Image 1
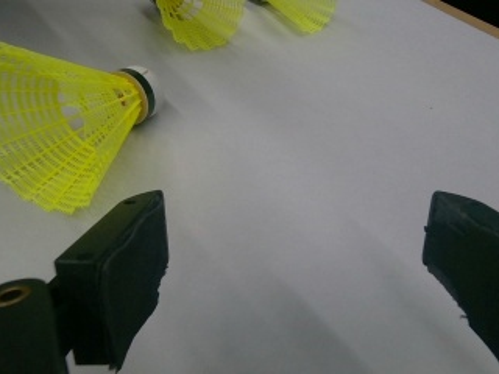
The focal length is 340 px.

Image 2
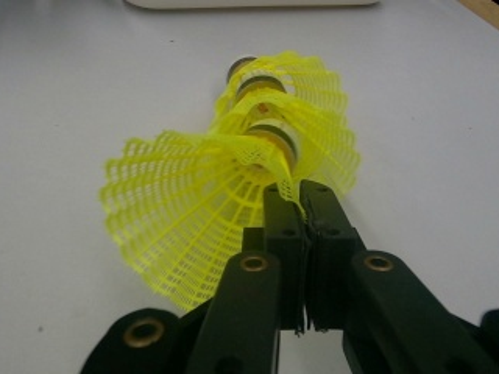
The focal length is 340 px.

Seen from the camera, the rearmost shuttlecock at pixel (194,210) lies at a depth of 13.8 centimeters.
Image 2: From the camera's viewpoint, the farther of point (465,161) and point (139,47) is point (139,47).
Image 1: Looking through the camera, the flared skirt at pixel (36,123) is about 15.3 centimeters away.
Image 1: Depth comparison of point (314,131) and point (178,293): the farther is point (314,131).
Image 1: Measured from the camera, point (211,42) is 24.1 centimeters away.
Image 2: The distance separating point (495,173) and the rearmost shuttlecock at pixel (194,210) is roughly 17.0 centimeters.
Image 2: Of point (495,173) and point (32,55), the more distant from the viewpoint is point (32,55).
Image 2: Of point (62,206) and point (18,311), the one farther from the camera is point (62,206).
